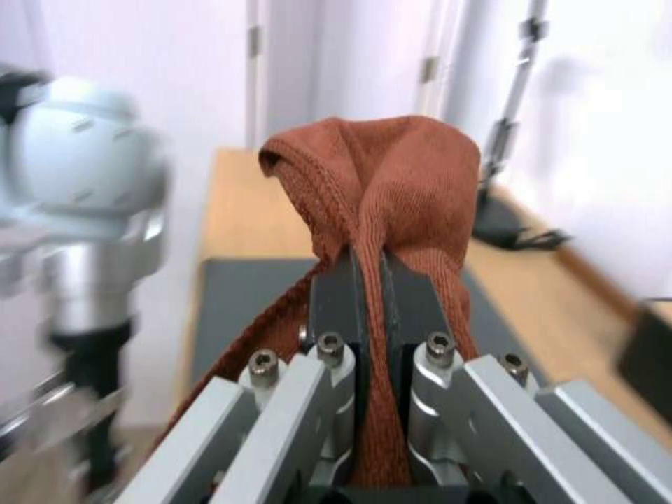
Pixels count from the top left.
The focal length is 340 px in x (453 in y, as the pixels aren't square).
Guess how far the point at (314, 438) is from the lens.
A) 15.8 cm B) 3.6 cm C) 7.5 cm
C)
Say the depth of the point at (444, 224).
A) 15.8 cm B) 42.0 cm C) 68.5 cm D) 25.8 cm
A)
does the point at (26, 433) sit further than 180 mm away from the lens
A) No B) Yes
B)
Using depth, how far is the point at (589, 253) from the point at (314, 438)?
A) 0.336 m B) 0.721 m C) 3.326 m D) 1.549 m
B)
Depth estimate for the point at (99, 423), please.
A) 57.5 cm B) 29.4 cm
B)
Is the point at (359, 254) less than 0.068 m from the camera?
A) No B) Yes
A)
